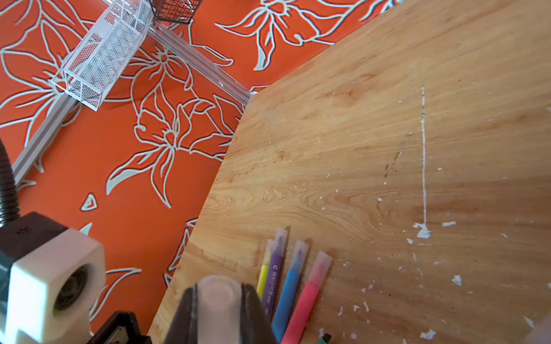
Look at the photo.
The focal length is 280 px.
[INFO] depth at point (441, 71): 35.8 cm.
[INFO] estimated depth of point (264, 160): 59.2 cm.
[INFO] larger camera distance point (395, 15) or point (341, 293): Point (395, 15).
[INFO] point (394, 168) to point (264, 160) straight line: 29.3 cm.
